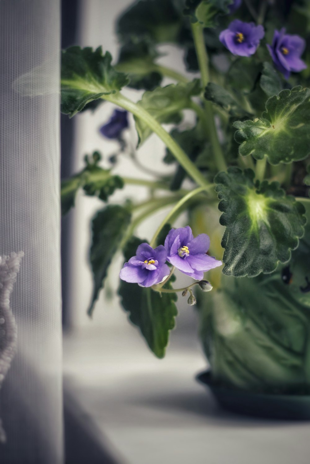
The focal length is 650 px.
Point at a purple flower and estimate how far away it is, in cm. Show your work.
Location: (189, 252)
Endpoints: (168, 232), (209, 270)
Size in pixels = √((209 − 168)² + (270 − 232)²) = 56 px
True size ≈ 2.7 cm
Distance from the camera = focal length × true size / size in pixels = 650 × 2.7 / 56 = 31.3 cm
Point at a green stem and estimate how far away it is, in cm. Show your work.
Location: (206, 103)
Endpoints: (195, 23), (219, 170)
Size in pixels = √((219 − 195)² + (170 − 23)²) = 149 px
True size ≈ 9.5 cm
Distance from the camera = focal length × true size / size in pixels = 650 × 9.5 / 149 = 41.4 cm
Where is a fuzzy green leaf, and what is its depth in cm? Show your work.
Location: (149, 309)
Endpoints: (126, 248), (164, 355)
Size in pixels = √((164 − 126)² + (355 − 248)²) = 114 px
True size ≈ 6.5 cm
Distance from the camera = focal length × true size / size in pixels = 650 × 6.5 / 114 = 37.1 cm
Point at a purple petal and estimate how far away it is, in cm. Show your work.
Location: (203, 262)
Endpoints: (187, 259), (221, 264)
Size in pixels = √((221 − 187)² + (264 − 259)²) = 34 px
True size ≈ 1.7 cm
Distance from the camera = focal length × true size / size in pixels = 650 × 1.7 / 34 = 32.5 cm
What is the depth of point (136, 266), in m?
0.324
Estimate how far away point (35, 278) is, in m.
0.333
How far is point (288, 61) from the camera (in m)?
0.401
